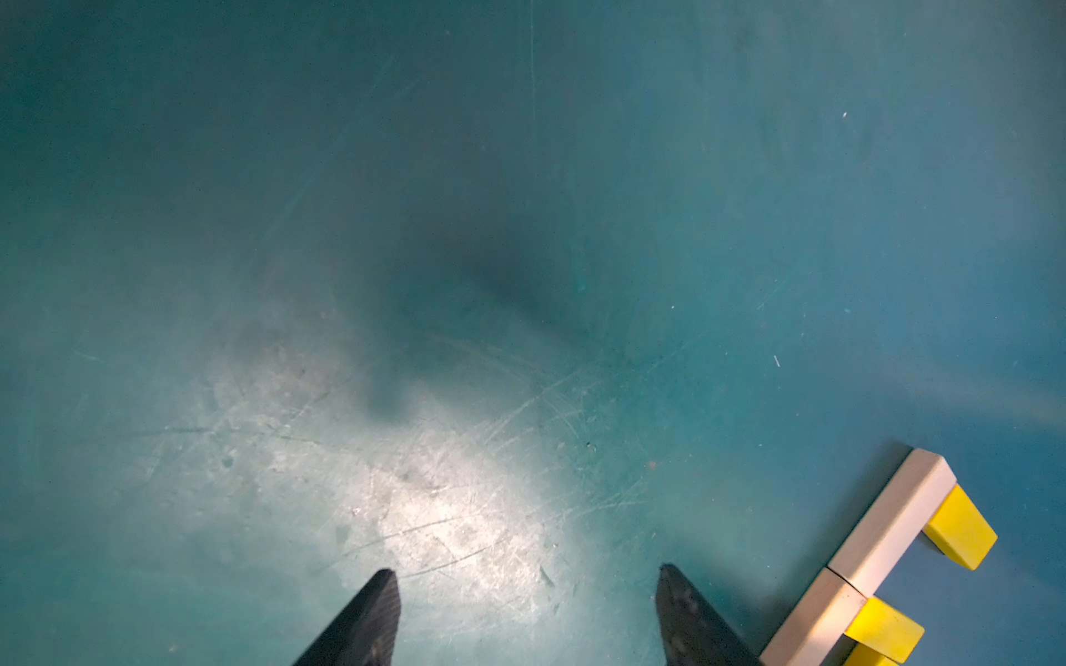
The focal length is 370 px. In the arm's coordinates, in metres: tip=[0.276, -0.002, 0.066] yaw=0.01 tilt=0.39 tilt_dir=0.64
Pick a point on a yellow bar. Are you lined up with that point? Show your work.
Yellow bar: pixel (960, 533)
Spot straight below the gripper: (488, 445)
Error right in the picture: about 0.304 m
Error up in the picture: about -0.104 m
Picture right, in the arm's axes = (cos(yaw), sin(yaw)) = (cos(0.01), sin(0.01)) = (1.000, 0.010)
Picture up, in the arm's axes = (-sin(yaw), cos(yaw)) = (-0.010, 1.000)
Move = error right * picture right + error up * picture up = 0.304 * (1.000, 0.010) + (-0.104) * (-0.010, 1.000) = (0.305, -0.101) m
Target = tip + move = (0.276, -0.002) + (0.305, -0.101) = (0.581, -0.103) m
Length of the move = sqrt(0.305^2 + (-0.101)^2) = 0.321 m
Lined up (within 0.02 m)? 0.321 >= 0.02, so no
